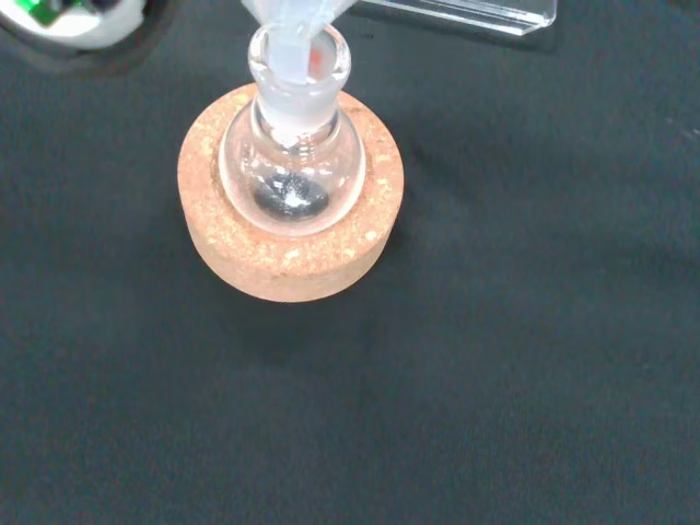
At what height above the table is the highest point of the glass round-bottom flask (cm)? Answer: 8.5 centimeters
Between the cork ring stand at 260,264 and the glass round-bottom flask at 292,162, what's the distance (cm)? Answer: 3.5 centimeters
